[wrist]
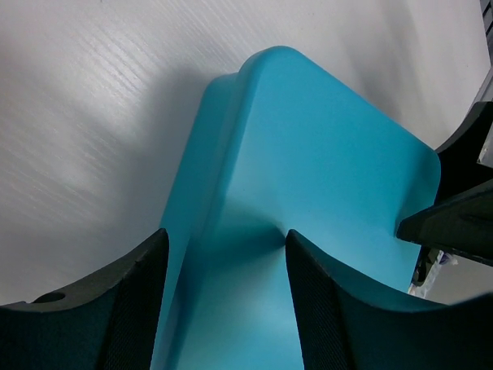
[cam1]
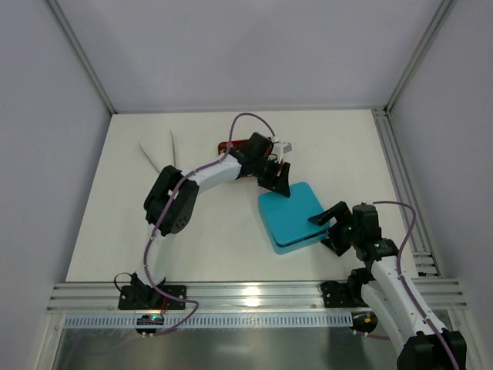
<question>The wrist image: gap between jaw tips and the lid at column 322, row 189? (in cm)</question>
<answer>around 5.4 centimetres</answer>
